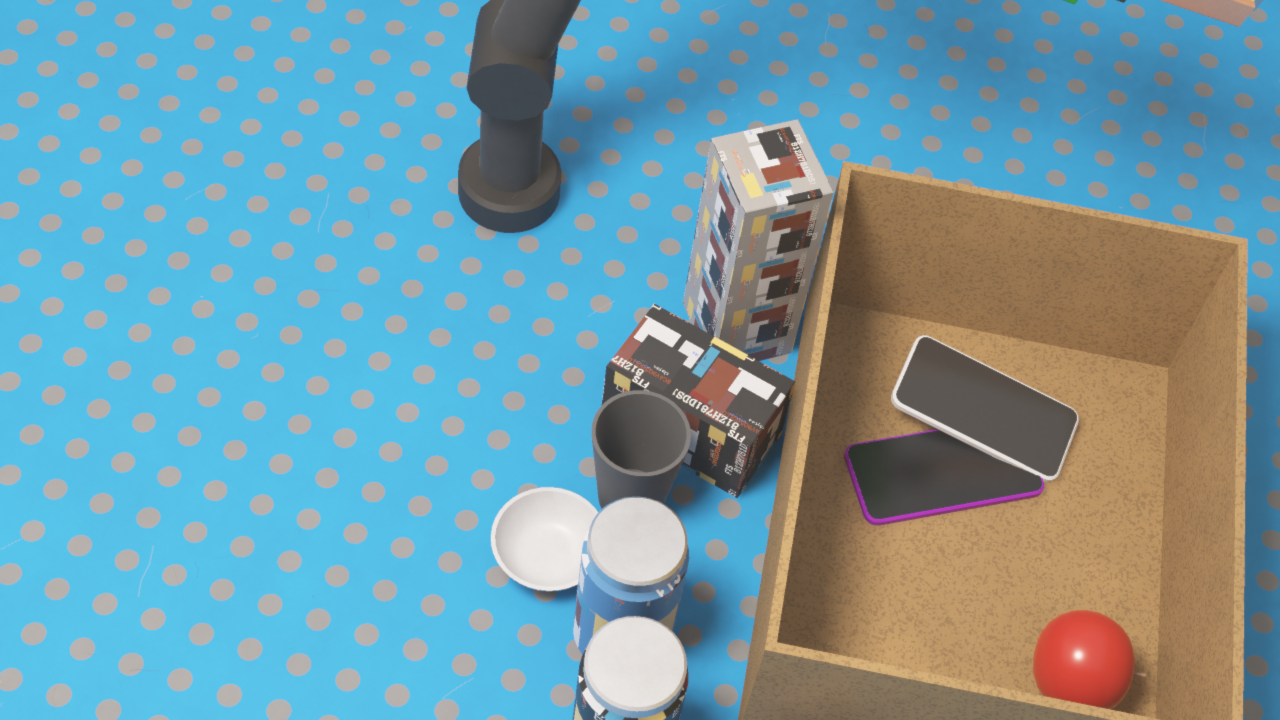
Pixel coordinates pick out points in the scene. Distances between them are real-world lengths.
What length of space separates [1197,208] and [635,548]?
66.1cm

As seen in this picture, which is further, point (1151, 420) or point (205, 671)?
point (1151, 420)

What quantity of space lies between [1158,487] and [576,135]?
0.556m

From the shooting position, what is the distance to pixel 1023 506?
4.825 feet

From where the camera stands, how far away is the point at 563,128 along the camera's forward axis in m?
1.640

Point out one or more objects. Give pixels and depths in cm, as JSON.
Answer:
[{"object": "cup", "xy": [638, 446], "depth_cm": 143.8}, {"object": "box", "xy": [707, 393], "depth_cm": 141.5}]

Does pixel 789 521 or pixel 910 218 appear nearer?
pixel 789 521

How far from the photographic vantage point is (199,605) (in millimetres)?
1376

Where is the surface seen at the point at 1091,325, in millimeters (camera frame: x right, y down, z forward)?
(355, -27, 1523)

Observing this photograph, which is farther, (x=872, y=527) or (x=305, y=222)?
(x=305, y=222)

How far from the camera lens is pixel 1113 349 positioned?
1.544 metres

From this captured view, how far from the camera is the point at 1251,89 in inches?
68.01

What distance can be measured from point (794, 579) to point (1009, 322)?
0.288m

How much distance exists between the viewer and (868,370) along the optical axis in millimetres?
1527

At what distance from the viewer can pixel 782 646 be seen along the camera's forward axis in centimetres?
120.8

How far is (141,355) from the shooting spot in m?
1.485

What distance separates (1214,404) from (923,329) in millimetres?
252

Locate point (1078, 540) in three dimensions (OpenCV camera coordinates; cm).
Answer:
(33.0, 13.6, 145.8)
